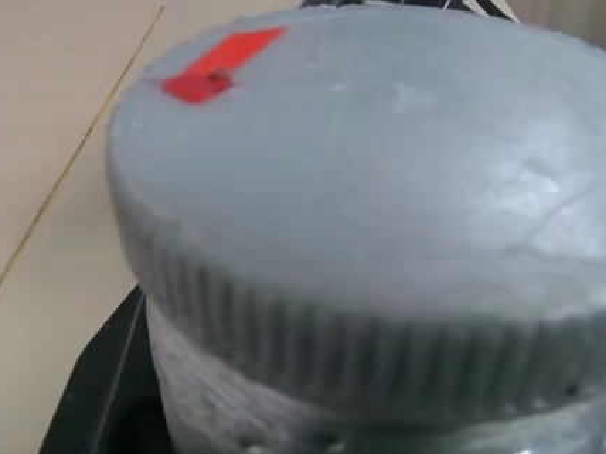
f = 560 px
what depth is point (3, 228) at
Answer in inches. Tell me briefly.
Maybe 12.3 in.
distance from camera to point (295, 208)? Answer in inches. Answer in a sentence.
That's 2.2 in.
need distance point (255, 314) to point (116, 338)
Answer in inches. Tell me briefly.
0.9 in or so.
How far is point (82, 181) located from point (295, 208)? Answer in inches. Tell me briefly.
approx 12.7 in
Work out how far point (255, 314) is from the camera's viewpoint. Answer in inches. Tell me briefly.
Approximately 2.1 in.
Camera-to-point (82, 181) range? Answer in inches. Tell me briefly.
13.6 in, roughly.
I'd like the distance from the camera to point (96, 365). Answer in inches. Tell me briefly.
2.6 in.
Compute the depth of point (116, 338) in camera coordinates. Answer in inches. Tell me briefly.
2.7 in, roughly.
